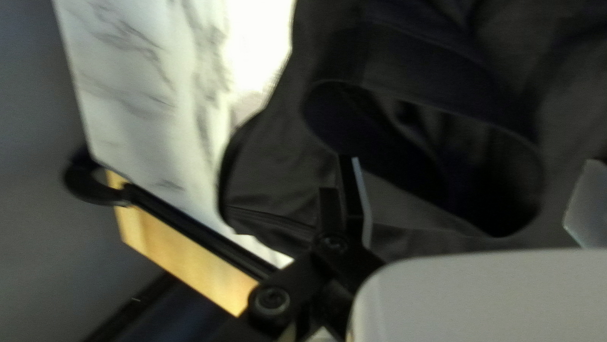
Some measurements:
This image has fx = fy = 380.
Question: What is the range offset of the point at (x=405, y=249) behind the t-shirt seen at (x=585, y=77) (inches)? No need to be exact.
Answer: 3 in.

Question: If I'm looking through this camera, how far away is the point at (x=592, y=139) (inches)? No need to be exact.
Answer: 7 in.

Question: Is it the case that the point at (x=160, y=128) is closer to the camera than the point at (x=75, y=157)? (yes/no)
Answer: Yes.

